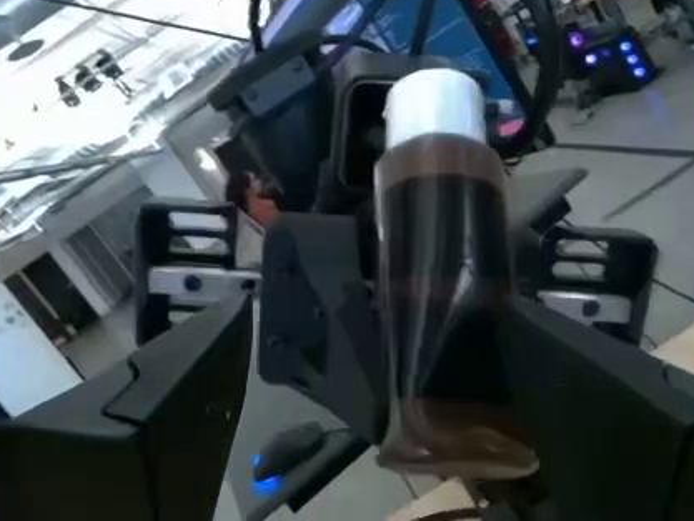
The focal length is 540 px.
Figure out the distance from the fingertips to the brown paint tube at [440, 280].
0.014 metres
